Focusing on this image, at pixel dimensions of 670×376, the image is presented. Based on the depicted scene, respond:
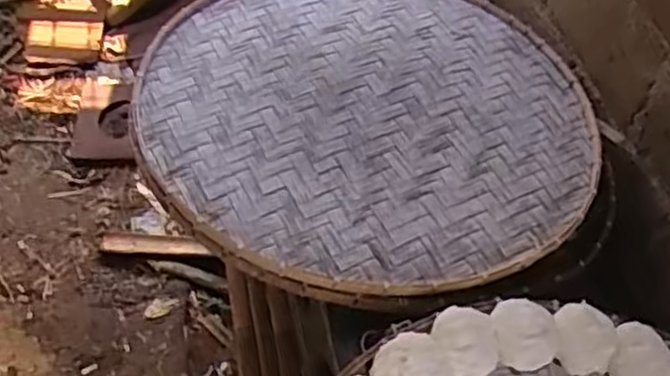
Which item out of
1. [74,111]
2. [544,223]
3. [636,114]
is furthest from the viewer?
[74,111]

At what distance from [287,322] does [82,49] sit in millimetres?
1069

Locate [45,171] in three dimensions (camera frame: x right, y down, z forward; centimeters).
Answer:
(-67.2, -3.8, 160.2)

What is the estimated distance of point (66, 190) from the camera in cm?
159.4

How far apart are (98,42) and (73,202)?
0.469 metres

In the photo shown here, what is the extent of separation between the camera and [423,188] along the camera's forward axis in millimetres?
984

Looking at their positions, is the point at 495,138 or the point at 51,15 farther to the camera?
the point at 51,15

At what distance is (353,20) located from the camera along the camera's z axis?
1.196 meters

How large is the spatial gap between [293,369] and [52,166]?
83.6cm

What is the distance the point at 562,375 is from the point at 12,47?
1501mm

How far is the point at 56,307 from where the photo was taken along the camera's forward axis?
1.449m

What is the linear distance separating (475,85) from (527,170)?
17.3 centimetres

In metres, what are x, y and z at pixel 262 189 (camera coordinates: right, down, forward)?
(-0.098, 0.001, 0.944)

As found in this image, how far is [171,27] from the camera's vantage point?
1.125 m

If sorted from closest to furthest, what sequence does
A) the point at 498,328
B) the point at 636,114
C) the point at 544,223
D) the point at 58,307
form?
the point at 498,328
the point at 544,223
the point at 636,114
the point at 58,307

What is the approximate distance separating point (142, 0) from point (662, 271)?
1401 millimetres

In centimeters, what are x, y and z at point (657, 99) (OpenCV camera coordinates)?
(48.5, -13.5, 105.6)

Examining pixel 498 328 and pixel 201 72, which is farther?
pixel 201 72

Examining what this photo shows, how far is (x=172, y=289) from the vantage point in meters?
1.511

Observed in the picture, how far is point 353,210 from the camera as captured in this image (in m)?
0.941

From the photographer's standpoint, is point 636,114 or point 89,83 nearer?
point 636,114

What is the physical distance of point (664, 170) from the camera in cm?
108.2

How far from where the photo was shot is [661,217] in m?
1.113
